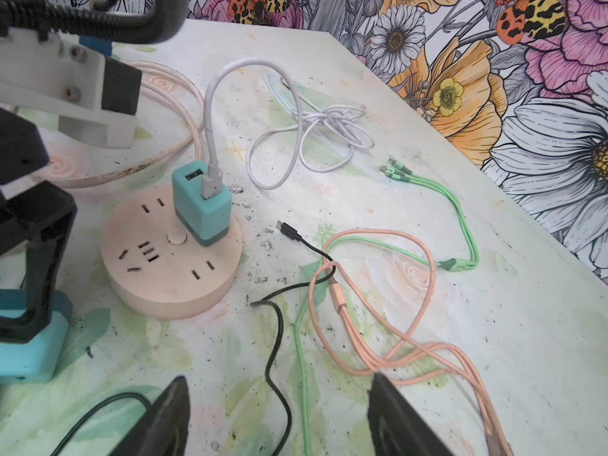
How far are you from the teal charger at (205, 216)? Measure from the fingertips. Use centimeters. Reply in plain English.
The gap is 11.7 cm.
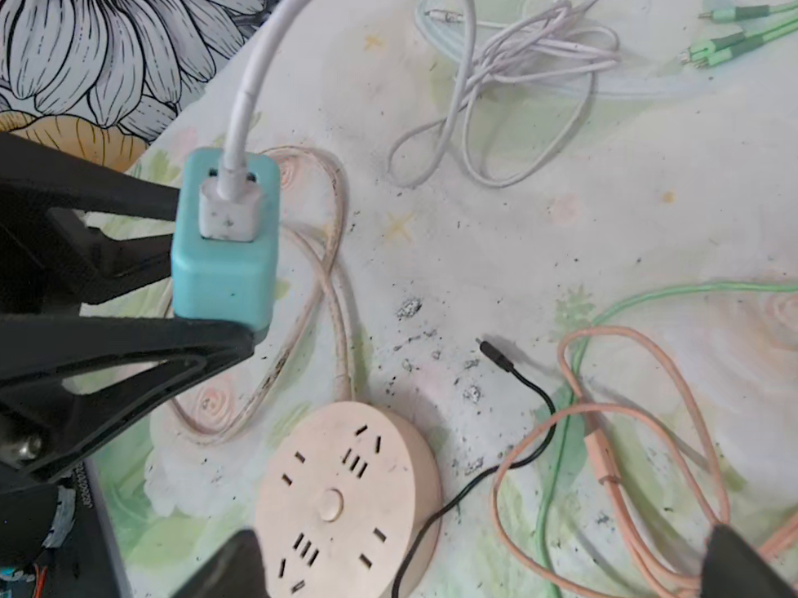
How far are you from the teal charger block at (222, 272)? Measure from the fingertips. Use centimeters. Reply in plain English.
The gap is 9.6 cm.
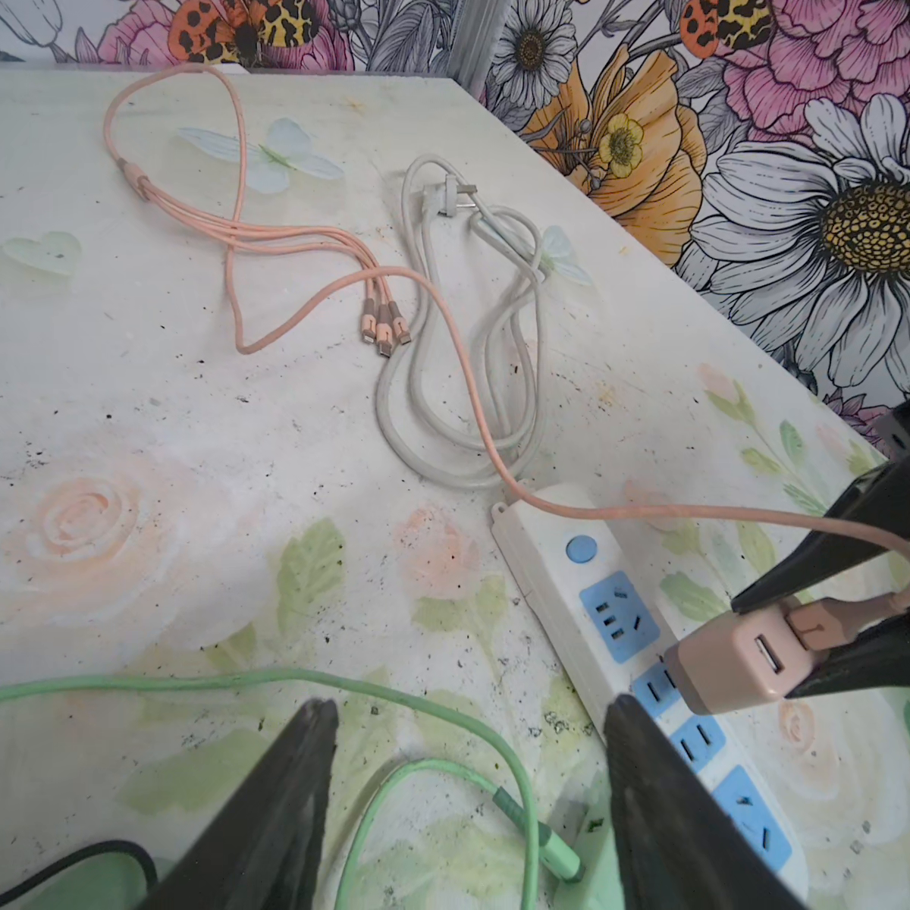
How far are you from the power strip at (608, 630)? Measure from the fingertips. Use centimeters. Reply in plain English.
The gap is 16.4 cm.
